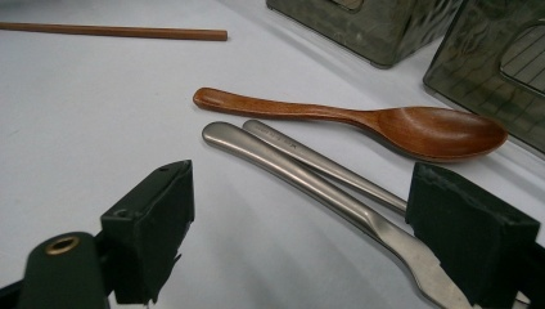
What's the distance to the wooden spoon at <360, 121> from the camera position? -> about 16.5cm
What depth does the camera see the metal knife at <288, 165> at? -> about 15.2cm
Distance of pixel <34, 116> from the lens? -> about 18.4cm
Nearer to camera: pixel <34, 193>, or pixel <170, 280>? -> pixel <170, 280>
